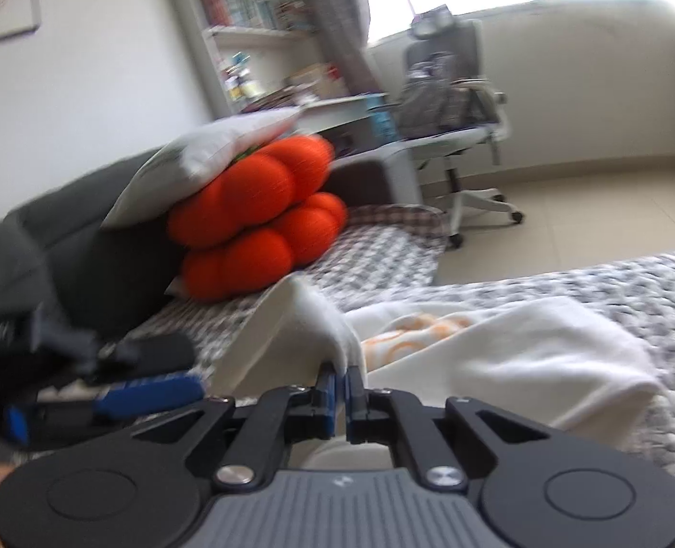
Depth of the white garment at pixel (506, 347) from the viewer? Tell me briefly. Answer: Looking through the camera, the white garment at pixel (506, 347) is about 22.6 centimeters away.
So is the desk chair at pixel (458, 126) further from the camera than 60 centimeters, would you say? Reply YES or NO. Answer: YES
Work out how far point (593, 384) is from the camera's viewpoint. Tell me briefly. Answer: The distance between the lens and point (593, 384) is 16.4 centimeters.
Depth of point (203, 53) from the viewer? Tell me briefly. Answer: The range from the camera to point (203, 53) is 124.1 centimeters.
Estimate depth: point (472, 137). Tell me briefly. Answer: The z-distance from the camera to point (472, 137) is 129.8 centimeters.
